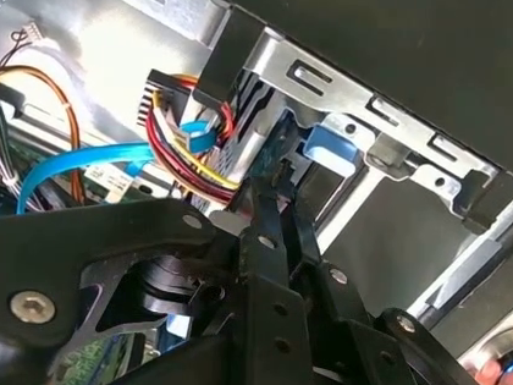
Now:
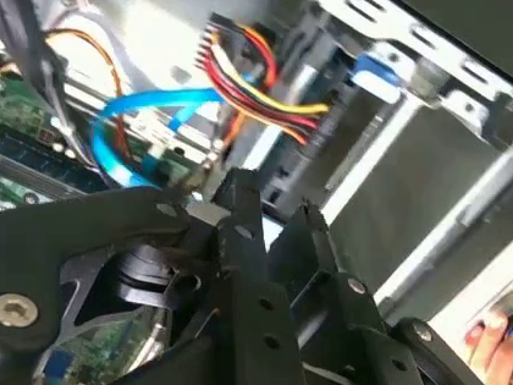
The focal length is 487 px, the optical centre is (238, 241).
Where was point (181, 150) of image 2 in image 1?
[148, 189]
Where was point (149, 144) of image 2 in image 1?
[106, 190]
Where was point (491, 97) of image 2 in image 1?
[463, 175]
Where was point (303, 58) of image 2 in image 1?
[256, 116]
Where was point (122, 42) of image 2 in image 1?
[81, 77]
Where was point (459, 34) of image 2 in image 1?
[422, 111]
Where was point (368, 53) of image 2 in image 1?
[320, 123]
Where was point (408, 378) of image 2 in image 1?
on the gripper
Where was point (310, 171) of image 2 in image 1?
hidden
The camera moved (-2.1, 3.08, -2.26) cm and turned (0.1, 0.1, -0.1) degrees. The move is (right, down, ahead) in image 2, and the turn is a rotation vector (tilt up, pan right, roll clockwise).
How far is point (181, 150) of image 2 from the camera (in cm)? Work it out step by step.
Match in image 1: (148, 189)
Lens distortion: small
With the camera's turn undone = (148, 189) rotated by (-0.1, -0.1, 0.1) degrees = (147, 190)
Disparity in y = 190 - 150 = 40 px
Pixels from centre = 190 - 241 = -51 px
Depth = (focal length · move down - pixels from centre · move ahead) / disparity = (487 · 3.08 - (-51) · (-2.26)) / 40 = (1499.96 - 115.26) / 40 = 1384.7 / 40 = 34.6 cm
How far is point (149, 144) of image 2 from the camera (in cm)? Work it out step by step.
Match in image 1: (106, 190)
Lens distortion: small
With the camera's turn undone = (106, 190) rotated by (-0.1, -0.1, 0.1) degrees = (105, 191)
Disparity in y = 191 - 144 = 47 px
Pixels from centre = 191 - 241 = -50 px
Depth = (focal length · move down - pixels from centre · move ahead) / disparity = (487 · 3.08 - (-50) · (-2.26)) / 47 = (1499.96 - 113) / 47 = 1386.96 / 47 = 29.5 cm
